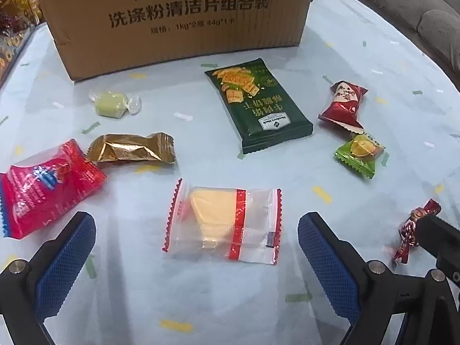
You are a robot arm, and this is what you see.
To place the yellow cake at the pale green candy, the robot would have to move it horizontally to the left in the image.
Centring the gold packet at [129, 147] horizontally in the photo means moving it to the right.
Horizontally in the image, the yellow cake is, relative to the pink packet at [48, 188], to the right.
The pale green candy is the target; the vertical direction the pink packet at [48, 188] needs to travel in the image is up.
Camera depth of the pale green candy relative to the pink packet at [48, 188]: farther.
Considering only the image's vertical axis, the way the dark green cracker packet at [257, 106] lies from the yellow cake is up.
Vertical direction in the photo, the yellow cake to the gold packet at [129, 147]: up.
